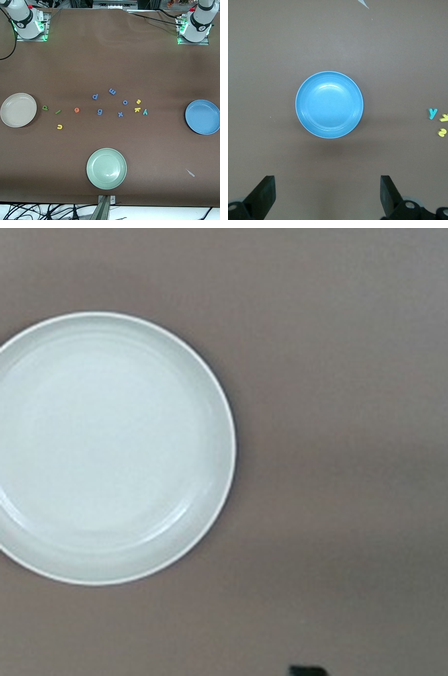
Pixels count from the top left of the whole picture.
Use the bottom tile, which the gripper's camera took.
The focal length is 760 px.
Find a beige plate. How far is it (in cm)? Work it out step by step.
Position in the image: (94, 450)
Endpoints: (95, 313), (95, 585)
Apparent size = 585 - 313 = 272 px
True size ~ 19.9 cm
Depth = focal length * true size / apparent size = 760 * 19.9 / 272 = 55.6 cm
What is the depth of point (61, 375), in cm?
54.8
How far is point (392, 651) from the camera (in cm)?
59.0
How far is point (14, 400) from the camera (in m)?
0.55
